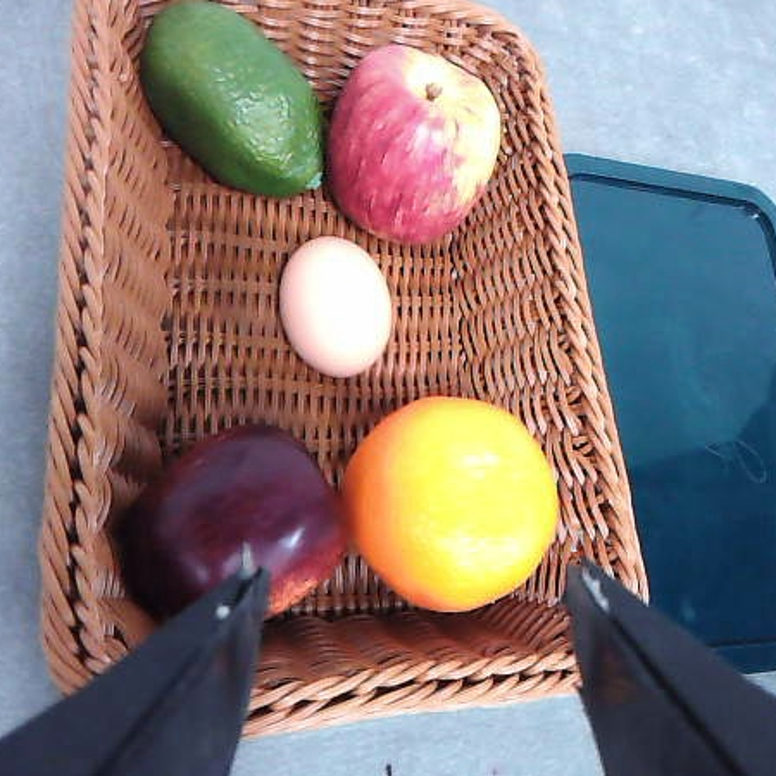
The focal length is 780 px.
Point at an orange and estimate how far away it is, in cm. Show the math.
Position in the image: (449, 481)
Endpoints: (377, 425), (527, 575)
Apparent size = √((527 - 377)² + (575 - 425)²) = 212 px
Actual size ≈ 7.3 cm
Depth = focal length × actual size / apparent size = 780 × 7.3 / 212 = 26.9 cm
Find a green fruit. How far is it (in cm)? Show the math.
Position in the image: (231, 99)
Endpoints: (186, 152), (284, 54)
Apparent size = √((284 - 186)² + (152 - 54)²) = 139 px
Actual size ≈ 5.5 cm
Depth = focal length × actual size / apparent size = 780 × 5.5 / 139 = 30.9 cm
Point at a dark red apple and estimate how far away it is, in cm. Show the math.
Position in the image: (250, 487)
Endpoints: (142, 603), (318, 468)
Apparent size = √((318 - 142)² + (603 - 468)²) = 222 px
Actual size ≈ 6.8 cm
Depth = focal length × actual size / apparent size = 780 × 6.8 / 222 = 23.9 cm
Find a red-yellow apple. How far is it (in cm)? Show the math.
Position in the image: (414, 131)
Endpoints: (368, 230), (450, 65)
Apparent size = √((450 - 368)² + (230 - 65)²) = 184 px
Actual size ≈ 7.4 cm
Depth = focal length × actual size / apparent size = 780 × 7.4 / 184 = 31.4 cm
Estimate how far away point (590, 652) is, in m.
0.111
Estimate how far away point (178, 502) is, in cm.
23.2
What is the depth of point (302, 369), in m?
0.322
